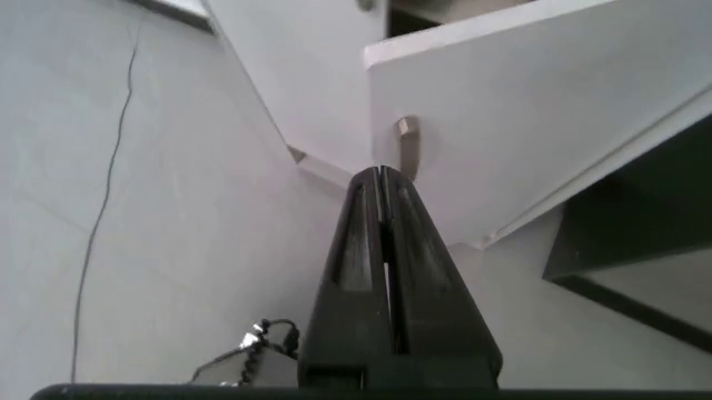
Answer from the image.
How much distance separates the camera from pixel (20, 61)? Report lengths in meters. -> Approximately 1.213 meters
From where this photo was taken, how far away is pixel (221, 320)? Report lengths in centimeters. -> Approximately 89.6 centimeters
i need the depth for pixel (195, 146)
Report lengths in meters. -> Approximately 1.017 meters
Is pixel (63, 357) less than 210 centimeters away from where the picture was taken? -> Yep
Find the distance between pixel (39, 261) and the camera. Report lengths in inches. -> Approximately 39.9 inches
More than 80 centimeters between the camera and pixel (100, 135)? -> Yep
